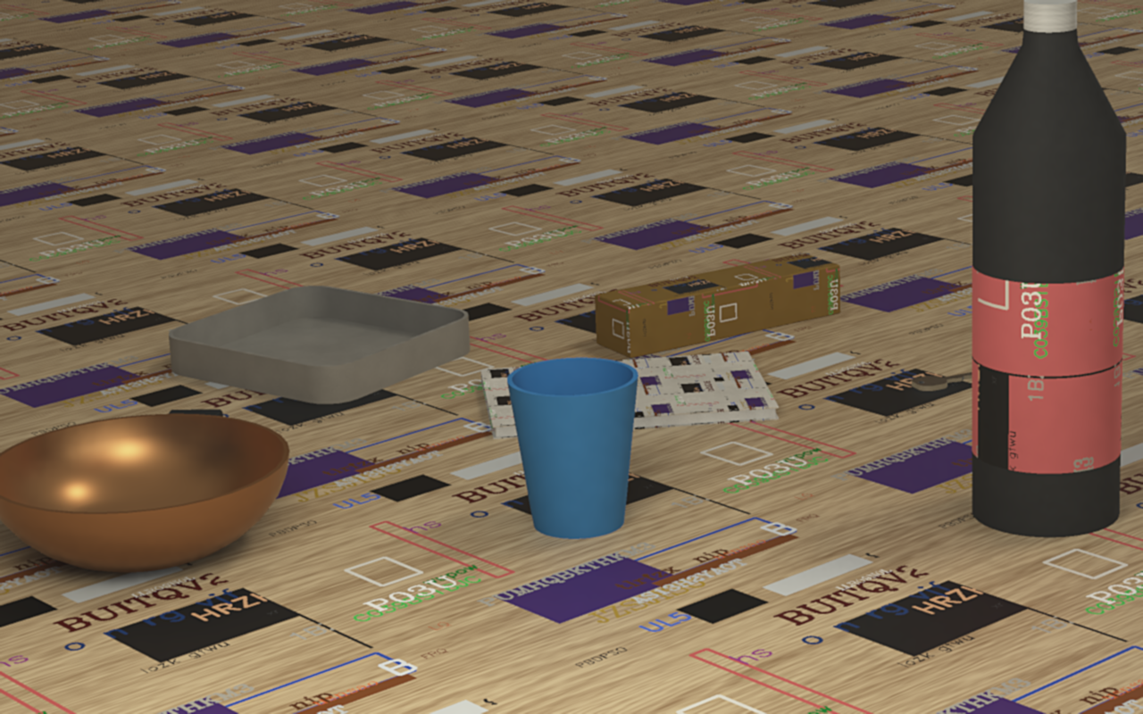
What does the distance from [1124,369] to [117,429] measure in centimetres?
70.3

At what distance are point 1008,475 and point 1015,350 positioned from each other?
0.08 m

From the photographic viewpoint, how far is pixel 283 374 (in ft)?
6.28

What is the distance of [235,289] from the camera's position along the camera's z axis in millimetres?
2206

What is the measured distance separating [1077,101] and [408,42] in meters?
1.81

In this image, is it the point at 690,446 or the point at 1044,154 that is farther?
the point at 690,446

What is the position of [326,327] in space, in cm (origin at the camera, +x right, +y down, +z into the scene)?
(-18.8, -2.2, 207.6)

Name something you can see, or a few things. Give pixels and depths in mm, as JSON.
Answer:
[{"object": "key", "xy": [937, 381], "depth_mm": 1882}, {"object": "cup", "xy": [575, 442], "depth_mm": 1599}]

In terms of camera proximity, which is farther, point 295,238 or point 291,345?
point 295,238

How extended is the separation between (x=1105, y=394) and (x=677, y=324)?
1.554 feet

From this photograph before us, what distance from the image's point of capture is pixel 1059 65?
1537 millimetres

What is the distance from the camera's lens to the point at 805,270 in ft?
6.70

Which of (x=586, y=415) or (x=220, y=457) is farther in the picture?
(x=220, y=457)

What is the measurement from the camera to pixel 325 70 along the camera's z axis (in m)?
3.12

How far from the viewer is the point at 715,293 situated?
2002 mm

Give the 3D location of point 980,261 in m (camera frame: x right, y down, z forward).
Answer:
(0.238, -0.056, 1.577)

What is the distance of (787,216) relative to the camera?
2364 mm

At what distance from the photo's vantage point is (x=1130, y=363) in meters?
1.92
